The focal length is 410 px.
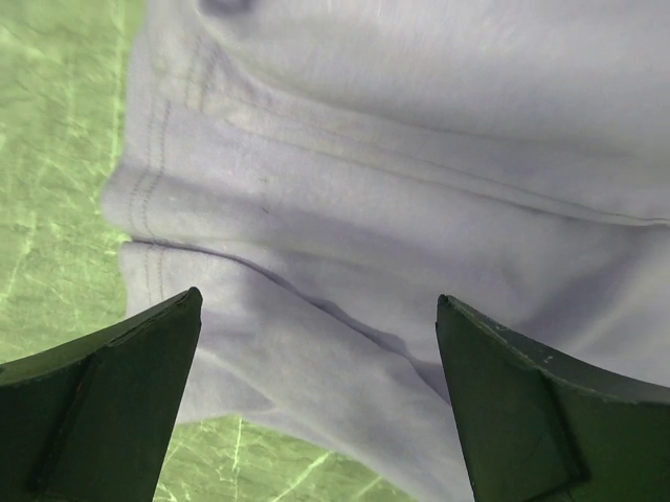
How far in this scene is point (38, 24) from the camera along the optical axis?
17.5cm

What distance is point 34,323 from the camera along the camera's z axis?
0.773 ft

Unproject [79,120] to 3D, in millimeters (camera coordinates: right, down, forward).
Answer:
(-117, -61, 186)

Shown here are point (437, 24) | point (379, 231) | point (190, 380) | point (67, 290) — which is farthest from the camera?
point (67, 290)

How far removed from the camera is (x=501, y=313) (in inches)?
6.86

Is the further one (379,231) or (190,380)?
(190,380)

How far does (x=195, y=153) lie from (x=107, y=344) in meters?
0.108

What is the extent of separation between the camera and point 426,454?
0.172 m

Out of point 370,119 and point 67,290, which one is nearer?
point 370,119

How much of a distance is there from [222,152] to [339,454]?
0.167 meters

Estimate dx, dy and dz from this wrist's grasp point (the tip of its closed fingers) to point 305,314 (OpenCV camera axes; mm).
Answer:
(-7, 10, 36)

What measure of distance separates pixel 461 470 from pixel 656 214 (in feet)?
0.412

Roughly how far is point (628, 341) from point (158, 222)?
0.692 ft

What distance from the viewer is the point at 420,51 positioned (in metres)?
0.149

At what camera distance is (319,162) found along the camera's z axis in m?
0.170

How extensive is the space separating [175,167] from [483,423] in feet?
0.514

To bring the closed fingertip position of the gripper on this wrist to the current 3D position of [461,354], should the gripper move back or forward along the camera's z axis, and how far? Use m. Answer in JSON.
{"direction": "back", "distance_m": 0.030}

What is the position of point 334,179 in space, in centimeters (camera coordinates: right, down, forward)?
(0.0, -3.1, 17.0)

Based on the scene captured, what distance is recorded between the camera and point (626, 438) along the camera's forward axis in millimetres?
53

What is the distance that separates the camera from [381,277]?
0.592ft

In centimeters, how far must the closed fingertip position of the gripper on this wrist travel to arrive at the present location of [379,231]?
4.4

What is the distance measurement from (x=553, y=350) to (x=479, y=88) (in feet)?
0.327

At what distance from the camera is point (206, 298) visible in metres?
0.199

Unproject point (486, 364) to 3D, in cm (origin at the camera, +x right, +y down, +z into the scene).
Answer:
(3.7, 2.7, 10.0)

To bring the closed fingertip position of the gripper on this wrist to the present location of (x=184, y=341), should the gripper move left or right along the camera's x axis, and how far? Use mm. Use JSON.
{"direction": "left", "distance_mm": 43}

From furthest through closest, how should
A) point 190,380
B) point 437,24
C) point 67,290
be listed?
point 67,290 > point 190,380 > point 437,24

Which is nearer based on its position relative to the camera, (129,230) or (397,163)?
(397,163)
